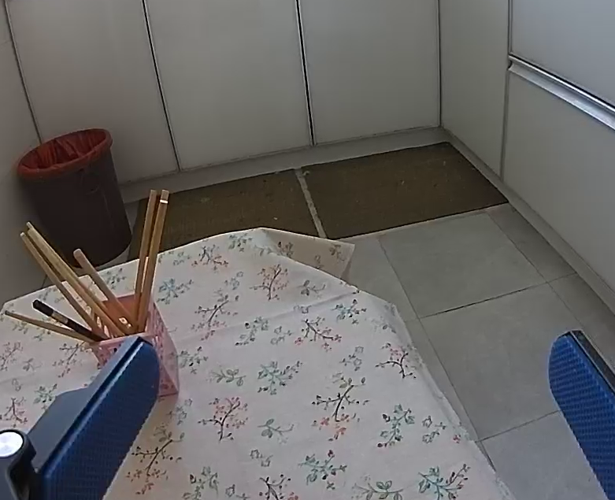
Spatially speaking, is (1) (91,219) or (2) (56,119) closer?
(1) (91,219)

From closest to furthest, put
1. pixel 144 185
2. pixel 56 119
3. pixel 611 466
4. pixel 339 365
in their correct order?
pixel 611 466 < pixel 339 365 < pixel 56 119 < pixel 144 185

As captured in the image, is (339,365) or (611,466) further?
(339,365)

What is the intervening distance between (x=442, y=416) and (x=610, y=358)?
1.690 feet

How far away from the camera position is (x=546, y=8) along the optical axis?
755mm

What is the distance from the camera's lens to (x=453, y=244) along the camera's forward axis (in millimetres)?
1100

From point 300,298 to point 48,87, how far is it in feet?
3.381

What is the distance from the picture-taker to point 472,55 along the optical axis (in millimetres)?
1111

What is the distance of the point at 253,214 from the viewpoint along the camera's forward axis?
4.309 ft

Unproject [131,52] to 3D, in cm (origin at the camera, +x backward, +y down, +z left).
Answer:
(-116.3, -51.4, 48.4)

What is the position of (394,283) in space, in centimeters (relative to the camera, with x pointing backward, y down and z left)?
(-102.3, 7.1, -18.5)

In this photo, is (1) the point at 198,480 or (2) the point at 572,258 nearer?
(1) the point at 198,480

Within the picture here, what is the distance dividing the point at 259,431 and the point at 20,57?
1206 millimetres

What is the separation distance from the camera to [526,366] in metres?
0.786

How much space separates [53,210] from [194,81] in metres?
0.510

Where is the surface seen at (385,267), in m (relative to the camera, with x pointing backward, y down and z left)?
(-1.070, 0.039, -0.172)

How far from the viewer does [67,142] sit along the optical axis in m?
1.206

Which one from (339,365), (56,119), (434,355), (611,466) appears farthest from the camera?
(56,119)

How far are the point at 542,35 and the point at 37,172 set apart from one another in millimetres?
1140

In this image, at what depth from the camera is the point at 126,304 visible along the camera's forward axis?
52.5 centimetres

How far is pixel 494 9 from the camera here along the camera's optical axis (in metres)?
0.938

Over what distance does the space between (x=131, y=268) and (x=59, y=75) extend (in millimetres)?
793

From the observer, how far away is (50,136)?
1.254 m
